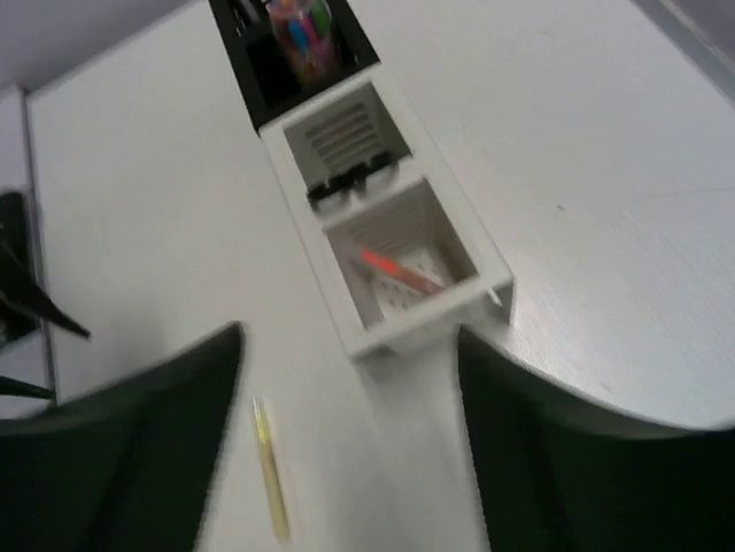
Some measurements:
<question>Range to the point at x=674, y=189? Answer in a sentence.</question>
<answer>In camera coordinates, the point at x=674, y=189 has a depth of 36.8 centimeters.</answer>
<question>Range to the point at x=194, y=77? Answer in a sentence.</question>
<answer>In camera coordinates, the point at x=194, y=77 has a depth of 56.4 centimeters.</answer>
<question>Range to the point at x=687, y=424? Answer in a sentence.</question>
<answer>In camera coordinates, the point at x=687, y=424 has a depth of 31.6 centimeters.</answer>
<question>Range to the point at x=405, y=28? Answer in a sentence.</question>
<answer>In camera coordinates, the point at x=405, y=28 has a depth of 49.8 centimeters.</answer>
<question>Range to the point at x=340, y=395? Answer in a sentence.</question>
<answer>In camera coordinates, the point at x=340, y=395 has a depth of 39.0 centimeters.</answer>
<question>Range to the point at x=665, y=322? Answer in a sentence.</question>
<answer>In camera coordinates, the point at x=665, y=322 has a depth of 34.0 centimeters.</answer>
